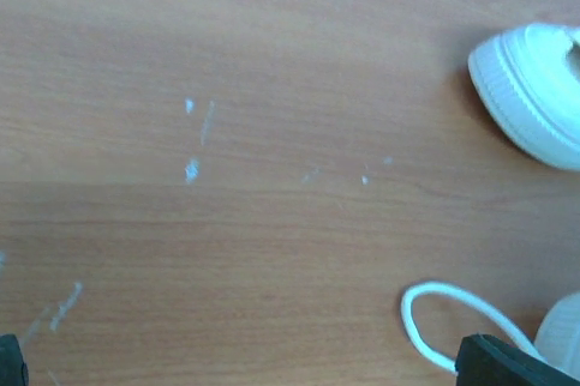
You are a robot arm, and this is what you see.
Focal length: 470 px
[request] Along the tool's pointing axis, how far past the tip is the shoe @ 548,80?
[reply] Close to 22.0 cm.
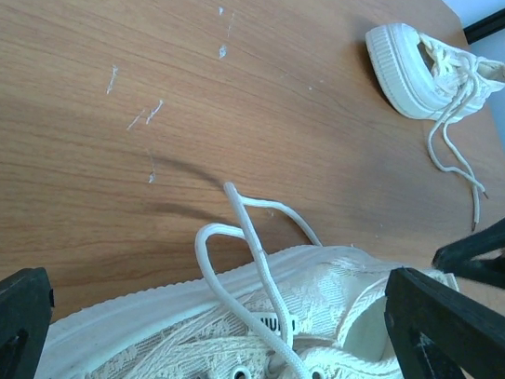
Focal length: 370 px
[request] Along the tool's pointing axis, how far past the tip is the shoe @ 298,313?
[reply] Close to 4.1 cm.
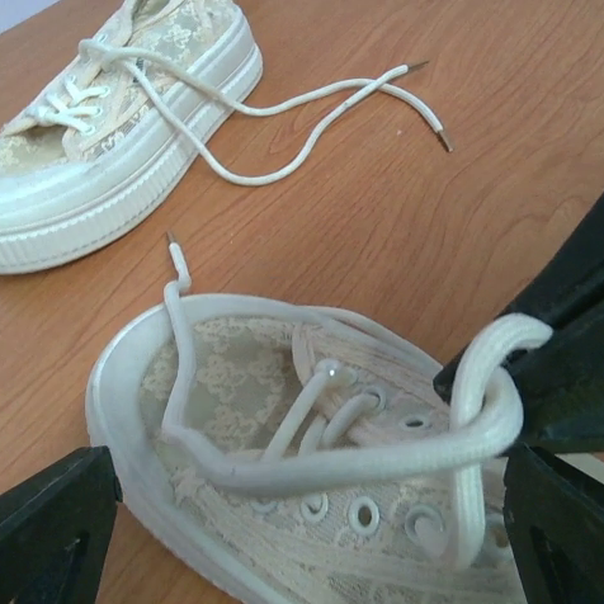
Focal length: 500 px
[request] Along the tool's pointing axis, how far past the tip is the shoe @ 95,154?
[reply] Close to 19.8 cm.
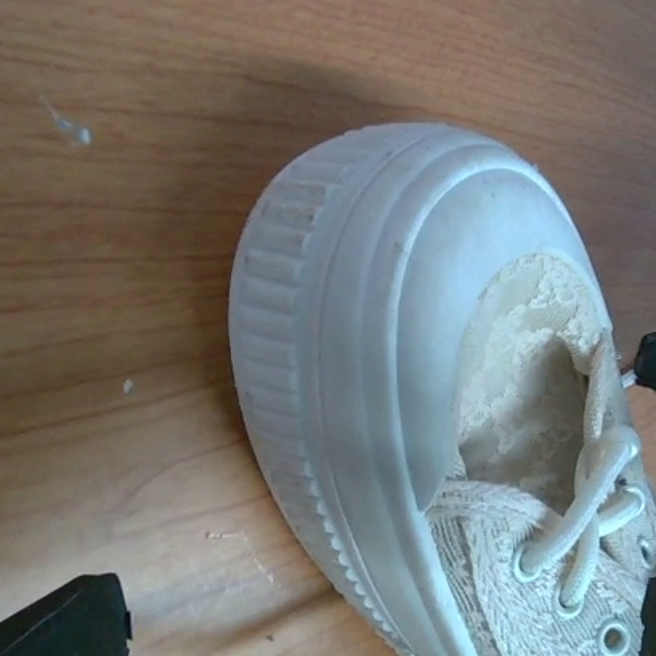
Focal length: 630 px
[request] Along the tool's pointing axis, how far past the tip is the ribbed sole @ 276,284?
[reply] Close to 4.2 cm.
